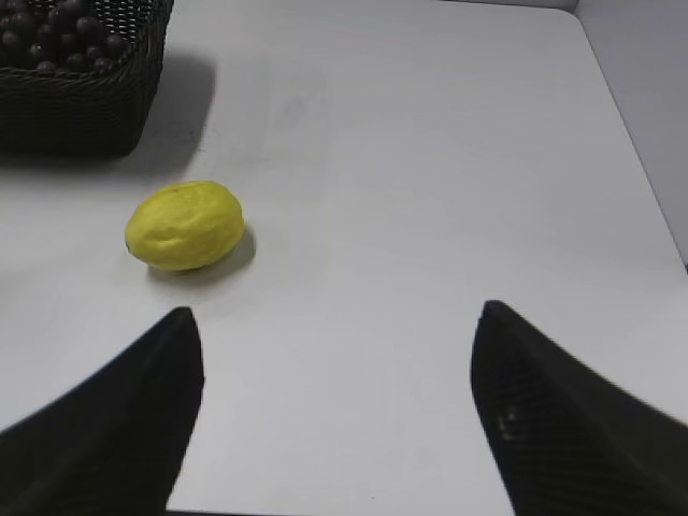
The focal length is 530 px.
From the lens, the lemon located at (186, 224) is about 14.1 in away.
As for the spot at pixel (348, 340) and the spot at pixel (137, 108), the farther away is the spot at pixel (137, 108).
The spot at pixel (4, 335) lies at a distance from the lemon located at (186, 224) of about 5.8 in.
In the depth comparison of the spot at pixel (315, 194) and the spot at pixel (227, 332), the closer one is the spot at pixel (227, 332).
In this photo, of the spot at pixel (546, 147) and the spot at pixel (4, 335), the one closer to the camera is the spot at pixel (4, 335).
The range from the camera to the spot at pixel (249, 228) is 17.0 in.
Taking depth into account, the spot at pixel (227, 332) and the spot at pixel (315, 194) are 5.8 in apart.
